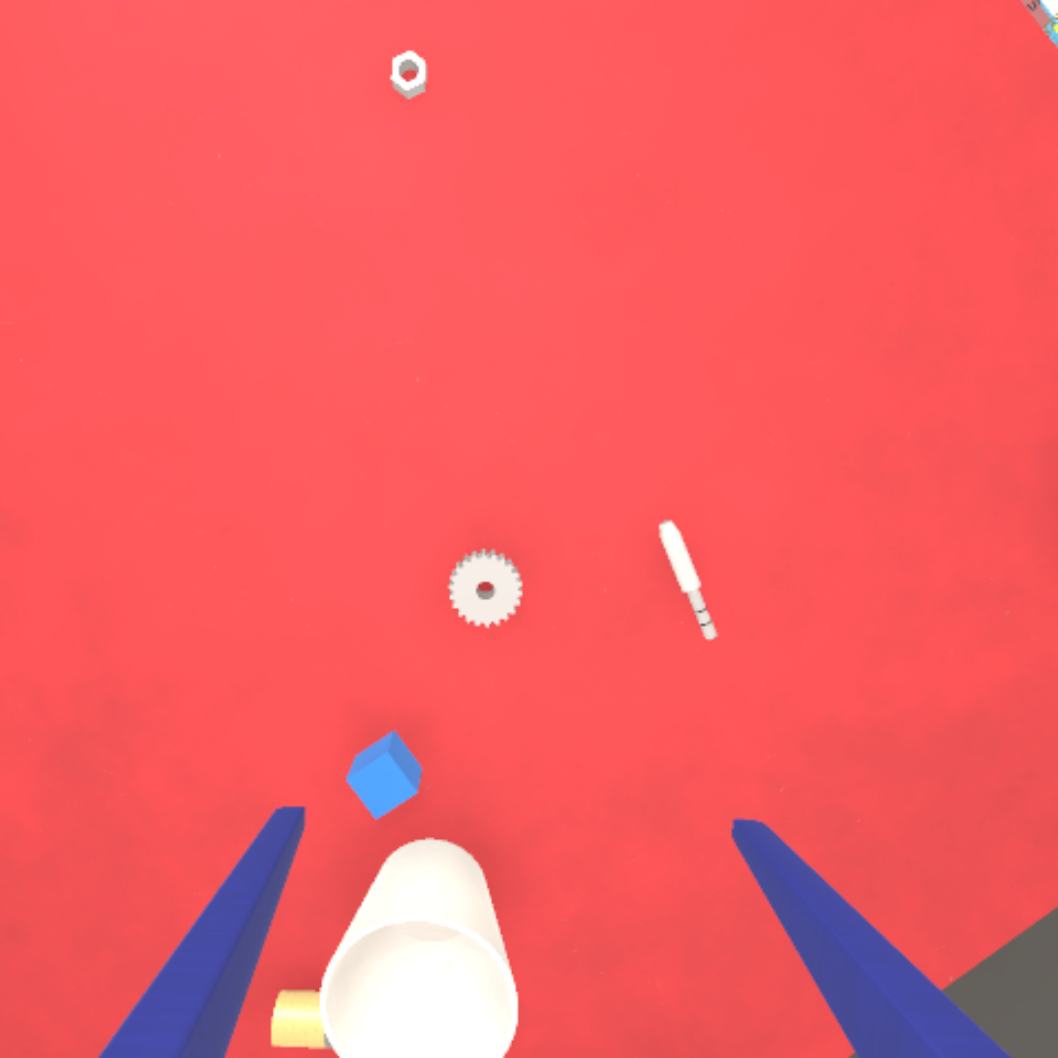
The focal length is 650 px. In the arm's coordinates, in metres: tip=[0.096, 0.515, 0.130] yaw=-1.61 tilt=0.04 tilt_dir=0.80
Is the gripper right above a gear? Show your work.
Gear: at (486, 600)
Where the gripper would land: (493, 580)
Error right in the image ≈ -0.005 m
Error up in the image ≈ -0.011 m
Image right, in the arm's axes = (cos(yaw), sin(yaw)) = (cos(-1.61), sin(-1.61)) = (-0.039, -0.999)
Image up, in the arm's axes = (-sin(yaw), cos(yaw)) = (0.999, -0.039)
Move = error right × image right + error up × image up = -0.005 × (-0.039, -0.999) + (-0.011) × (0.999, -0.039) = (-0.011, 0.005) m
Goal = tip + move = (0.096, 0.515) + (-0.011, 0.005) = (0.085, 0.520) m
Distance to move = √((-0.011)² + 0.005²) = 0.012 m
Lined up (within 0.02 m)? 0.012 < 0.02, so yes
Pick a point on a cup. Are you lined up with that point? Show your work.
Cup: at (422, 964)
Where the gripper would land: (493, 580)
Error right in the image ≈ -0.033 m
Error up in the image ≈ -0.219 m
Image right, in the arm's axes = (cos(yaw), sin(yaw)) = (cos(-1.61), sin(-1.61)) = (-0.039, -0.999)
Image up, in the arm's axes = (-sin(yaw), cos(yaw)) = (0.999, -0.039)
Move = error right × image right + error up × image up = -0.033 × (-0.039, -0.999) + (-0.219) × (0.999, -0.039) = (-0.217, 0.042) m
Goal = tip + move = (0.096, 0.515) + (-0.217, 0.042) = (-0.121, 0.557) m
Distance to move = √((-0.217)² + 0.042²) = 0.221 m
Lined up (within 0.02 m)? 0.221 ≥ 0.02, so no
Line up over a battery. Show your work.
Battery: at (298, 1021)
Where the gripper would land: (493, 580)
Error right in the image ≈ -0.102 m
Error up in the image ≈ -0.254 m
Image right, in the arm's axes = (cos(yaw), sin(yaw)) = (cos(-1.61), sin(-1.61)) = (-0.039, -0.999)
Image up, in the arm's axes = (-sin(yaw), cos(yaw)) = (0.999, -0.039)
Move = error right × image right + error up × image up = -0.102 × (-0.039, -0.999) + (-0.254) × (0.999, -0.039) = (-0.250, 0.112) m
Goal = tip + move = (0.096, 0.515) + (-0.250, 0.112) = (-0.154, 0.627) m
Distance to move = √((-0.250)² + 0.112²) = 0.274 m
Already lined up (within 0.02 m)? 0.274 ≥ 0.02, so no
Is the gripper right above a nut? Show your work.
Nut: at (408, 65)
Where the gripper would land: (493, 580)
Error right in the image ≈ -0.051 m
Error up in the image ≈ 0.257 m
Image right, in the arm's axes = (cos(yaw), sin(yaw)) = (cos(-1.61), sin(-1.61)) = (-0.039, -0.999)
Image up, in the arm's axes = (-sin(yaw), cos(yaw)) = (0.999, -0.039)
Move = error right × image right + error up × image up = -0.051 × (-0.039, -0.999) + 0.257 × (0.999, -0.039) = (0.259, 0.041) m
Goal = tip + move = (0.096, 0.515) + (0.259, 0.041) = (0.355, 0.556) m
Distance to move = √(0.259² + 0.041²) = 0.262 m
Lined up (within 0.02 m)? 0.262 ≥ 0.02, so no
